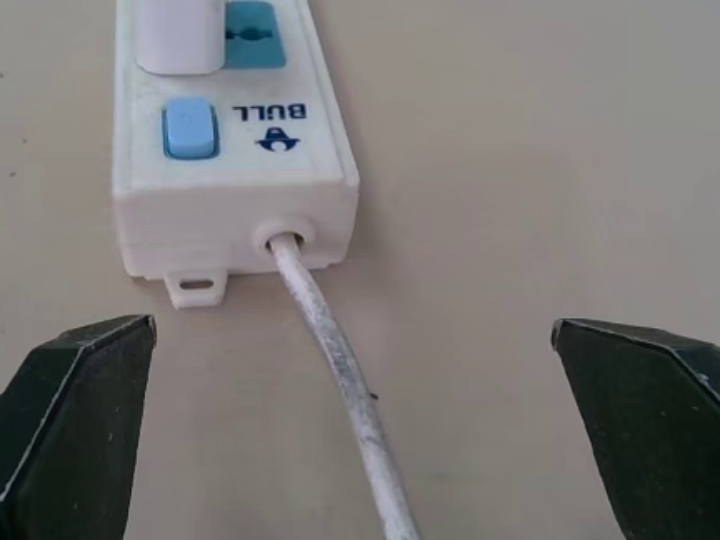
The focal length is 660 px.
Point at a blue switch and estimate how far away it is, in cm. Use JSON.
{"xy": [190, 130], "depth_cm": 15.7}
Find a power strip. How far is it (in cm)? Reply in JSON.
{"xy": [232, 157], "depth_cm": 15.7}
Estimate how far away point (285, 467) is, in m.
0.15
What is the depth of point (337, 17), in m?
0.26
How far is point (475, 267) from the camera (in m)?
0.19
